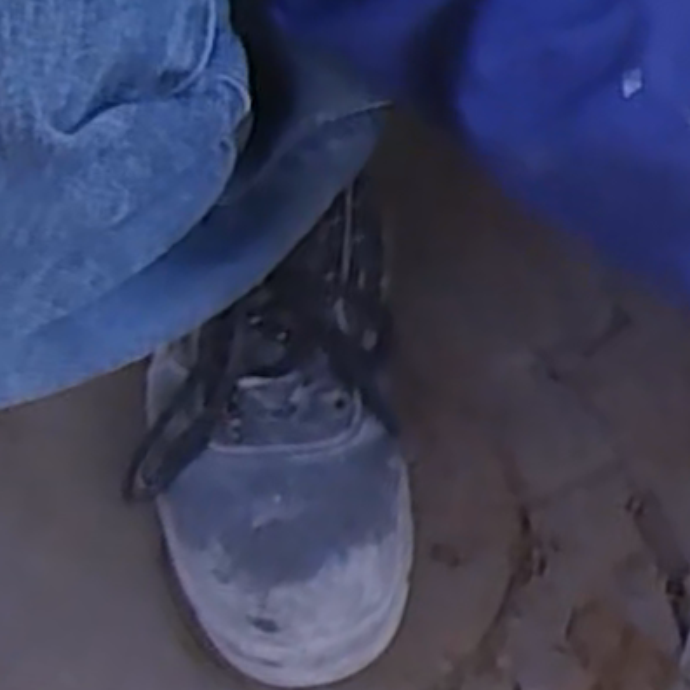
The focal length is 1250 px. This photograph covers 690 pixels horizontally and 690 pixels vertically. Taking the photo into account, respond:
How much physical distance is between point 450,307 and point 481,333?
0.021m

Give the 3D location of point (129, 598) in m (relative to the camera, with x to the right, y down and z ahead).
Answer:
(-0.097, 0.115, 0.591)

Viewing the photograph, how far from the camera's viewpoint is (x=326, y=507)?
0.528 metres

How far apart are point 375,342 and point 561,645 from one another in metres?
0.160

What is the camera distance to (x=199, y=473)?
21.74 inches

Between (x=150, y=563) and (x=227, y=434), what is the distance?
0.309 ft

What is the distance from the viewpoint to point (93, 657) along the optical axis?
0.581 m

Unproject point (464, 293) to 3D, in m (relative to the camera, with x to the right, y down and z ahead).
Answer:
(0.061, -0.026, 0.632)

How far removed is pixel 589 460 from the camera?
604 millimetres

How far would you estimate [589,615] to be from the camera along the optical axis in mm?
571

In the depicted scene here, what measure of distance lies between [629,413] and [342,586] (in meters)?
0.184

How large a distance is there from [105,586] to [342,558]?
0.439 ft

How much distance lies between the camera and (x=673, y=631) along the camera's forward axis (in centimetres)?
56.3

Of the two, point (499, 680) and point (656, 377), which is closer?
point (499, 680)

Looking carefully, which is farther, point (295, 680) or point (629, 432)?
point (629, 432)

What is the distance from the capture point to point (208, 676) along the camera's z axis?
57.7 cm

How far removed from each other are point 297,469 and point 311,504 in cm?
1.7

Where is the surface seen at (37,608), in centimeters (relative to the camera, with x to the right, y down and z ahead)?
(-13.8, 11.8, 59.0)

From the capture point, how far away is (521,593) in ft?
1.904

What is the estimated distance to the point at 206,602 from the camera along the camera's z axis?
0.532 m

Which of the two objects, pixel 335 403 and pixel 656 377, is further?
pixel 656 377
